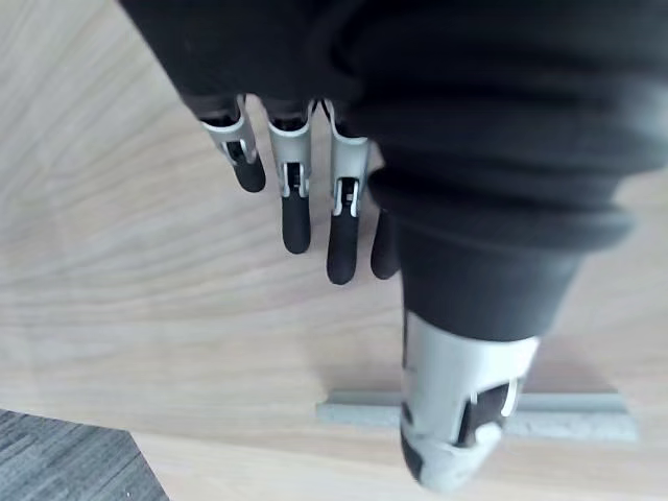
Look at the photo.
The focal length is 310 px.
Prompt: Check whether the distance from the camera to the point at <450, 471> is below 2 inches.
Response: No

Prompt: In this picture, how far from the camera is the point at <395, 310>? A rough figure will do. Tell me briefly.
Response: I'd say 8 inches.

Prompt: How much distance separates the camera from the point at <325, 289>? A rough figure will do. Tell me briefly.
Response: Approximately 9 inches.

